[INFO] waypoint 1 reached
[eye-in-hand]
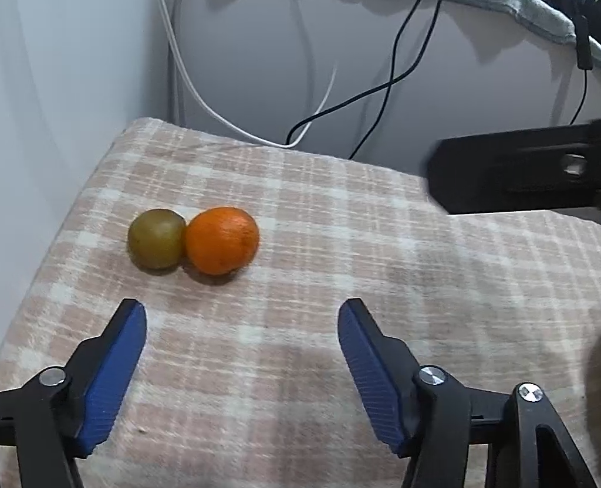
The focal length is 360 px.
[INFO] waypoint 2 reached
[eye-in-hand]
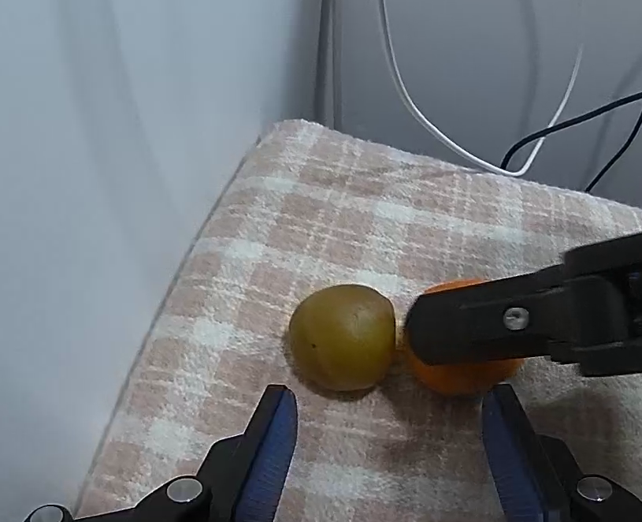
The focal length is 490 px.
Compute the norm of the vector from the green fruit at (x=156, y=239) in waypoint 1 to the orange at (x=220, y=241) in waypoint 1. 3.3 centimeters.
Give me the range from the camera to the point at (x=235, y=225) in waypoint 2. 19.0 centimeters.
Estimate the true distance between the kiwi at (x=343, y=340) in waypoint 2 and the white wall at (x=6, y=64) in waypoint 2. 10.7 centimeters.
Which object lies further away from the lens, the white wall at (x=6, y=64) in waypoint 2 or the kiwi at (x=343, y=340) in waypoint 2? The kiwi.
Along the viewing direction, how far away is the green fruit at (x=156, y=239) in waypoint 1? 16.9 centimeters.
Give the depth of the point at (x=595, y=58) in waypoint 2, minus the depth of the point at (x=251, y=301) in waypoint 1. 10.9 centimeters.
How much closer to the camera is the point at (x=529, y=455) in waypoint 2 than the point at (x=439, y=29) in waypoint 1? 25.0 centimeters.
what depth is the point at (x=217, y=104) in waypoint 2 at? 18.1 centimeters.
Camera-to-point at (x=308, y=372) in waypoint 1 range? 16.8 centimeters.
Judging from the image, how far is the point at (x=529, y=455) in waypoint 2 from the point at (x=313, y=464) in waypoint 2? 6.9 centimeters.
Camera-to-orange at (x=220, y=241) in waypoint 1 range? 17.0 centimeters.
